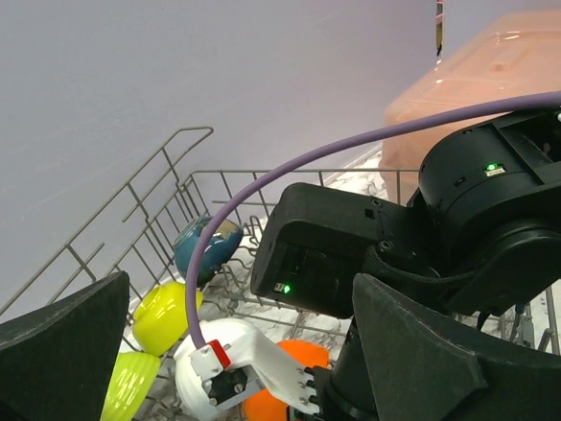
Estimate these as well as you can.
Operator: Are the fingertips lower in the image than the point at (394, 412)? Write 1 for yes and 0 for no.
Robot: 0.
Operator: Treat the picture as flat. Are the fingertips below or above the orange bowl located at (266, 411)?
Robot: The fingertips appear above the orange bowl located at (266, 411) in the picture.
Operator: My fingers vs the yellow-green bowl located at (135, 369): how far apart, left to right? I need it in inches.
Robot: Estimate: 5.4 inches to the left.
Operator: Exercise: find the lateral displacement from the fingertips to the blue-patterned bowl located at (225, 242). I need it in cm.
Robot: 3.9 centimetres to the left to line up with the blue-patterned bowl located at (225, 242).
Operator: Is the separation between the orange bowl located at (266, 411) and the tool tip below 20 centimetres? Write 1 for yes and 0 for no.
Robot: 0
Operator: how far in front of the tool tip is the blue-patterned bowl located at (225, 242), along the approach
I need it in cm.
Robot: It's 26.6 centimetres.
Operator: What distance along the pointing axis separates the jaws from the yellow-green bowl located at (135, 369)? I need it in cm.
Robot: Still 8.0 centimetres.
